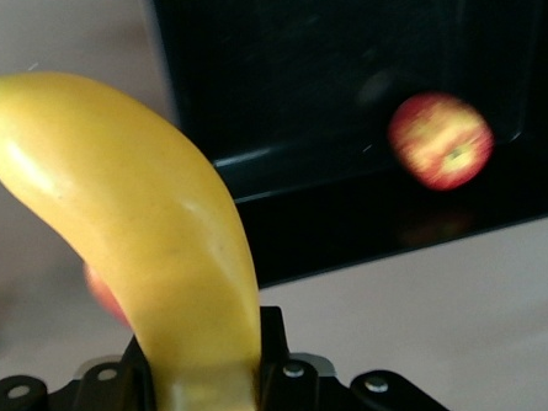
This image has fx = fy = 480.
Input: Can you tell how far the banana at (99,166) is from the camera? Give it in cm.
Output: Roughly 10 cm
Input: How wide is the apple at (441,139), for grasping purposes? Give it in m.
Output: Roughly 0.08 m
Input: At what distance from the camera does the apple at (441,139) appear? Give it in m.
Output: Roughly 0.36 m
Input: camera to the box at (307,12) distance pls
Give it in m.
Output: Roughly 0.36 m
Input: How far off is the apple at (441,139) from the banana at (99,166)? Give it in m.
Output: Roughly 0.31 m
